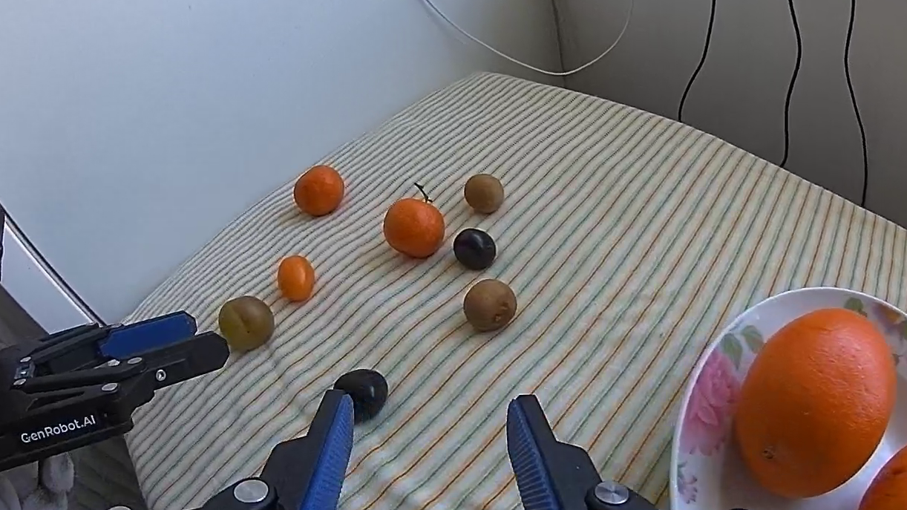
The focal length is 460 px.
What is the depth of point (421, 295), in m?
0.253
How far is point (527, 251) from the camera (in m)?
0.257
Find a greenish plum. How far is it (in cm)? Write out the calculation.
Location: (246, 324)
Opposite edges: (237, 297), (256, 349)
Size in pixels = sqrt((256 - 237)^2 + (349 - 297)^2) = 55 px
Real size: about 3.2 cm
Distance from the camera = focal length * real size / size in pixels = 460 * 3.2 / 55 = 26.8 cm
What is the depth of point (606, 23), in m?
0.427
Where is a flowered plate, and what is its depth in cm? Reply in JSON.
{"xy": [705, 415], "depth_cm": 13.8}
